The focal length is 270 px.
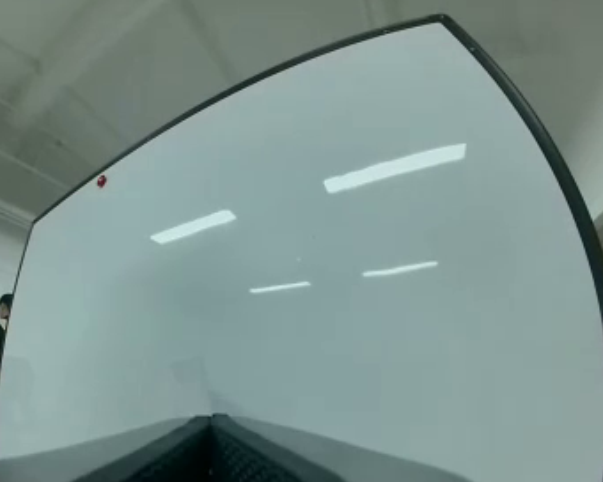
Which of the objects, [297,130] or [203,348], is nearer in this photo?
[203,348]

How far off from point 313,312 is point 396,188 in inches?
5.58

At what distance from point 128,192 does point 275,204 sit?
0.31 metres

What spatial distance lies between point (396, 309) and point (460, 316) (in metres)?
0.05

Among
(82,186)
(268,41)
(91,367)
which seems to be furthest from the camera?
(268,41)

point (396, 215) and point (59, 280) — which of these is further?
point (59, 280)

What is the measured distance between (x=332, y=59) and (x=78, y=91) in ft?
9.70

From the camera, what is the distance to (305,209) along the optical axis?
0.29 metres

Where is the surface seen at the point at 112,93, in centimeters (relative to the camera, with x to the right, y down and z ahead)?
(-174.3, -158.3, 211.0)

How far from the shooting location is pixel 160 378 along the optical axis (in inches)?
10.10

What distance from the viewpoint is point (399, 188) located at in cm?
26.8

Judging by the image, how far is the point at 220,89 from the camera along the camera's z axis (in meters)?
2.46

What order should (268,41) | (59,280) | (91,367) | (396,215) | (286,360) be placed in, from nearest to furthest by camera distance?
(286,360)
(396,215)
(91,367)
(59,280)
(268,41)

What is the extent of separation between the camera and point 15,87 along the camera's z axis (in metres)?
1.55

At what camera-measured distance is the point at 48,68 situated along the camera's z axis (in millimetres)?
1605

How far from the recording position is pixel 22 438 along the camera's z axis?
273 mm

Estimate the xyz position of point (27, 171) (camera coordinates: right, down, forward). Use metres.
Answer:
(-3.168, -1.024, 2.133)

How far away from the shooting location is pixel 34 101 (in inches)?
70.11

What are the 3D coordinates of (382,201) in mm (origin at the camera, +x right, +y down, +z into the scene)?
(77, -38, 268)

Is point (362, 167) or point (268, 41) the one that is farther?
point (268, 41)

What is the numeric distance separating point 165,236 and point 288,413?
10.93 inches

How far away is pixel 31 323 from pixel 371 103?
80.3cm

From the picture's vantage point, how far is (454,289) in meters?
0.22
